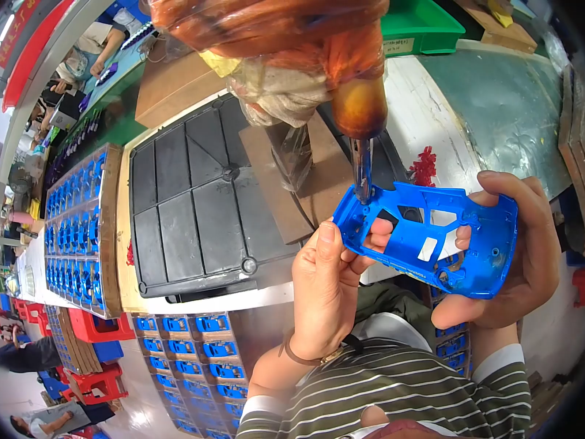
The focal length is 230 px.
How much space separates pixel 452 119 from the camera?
303 millimetres

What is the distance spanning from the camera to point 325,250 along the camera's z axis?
6.14 inches

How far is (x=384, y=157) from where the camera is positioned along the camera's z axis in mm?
242

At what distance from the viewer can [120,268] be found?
1.382 ft

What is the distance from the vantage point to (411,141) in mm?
315

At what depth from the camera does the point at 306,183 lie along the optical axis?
23.6 centimetres

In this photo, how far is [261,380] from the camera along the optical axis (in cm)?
28.5

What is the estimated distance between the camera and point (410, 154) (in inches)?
12.36
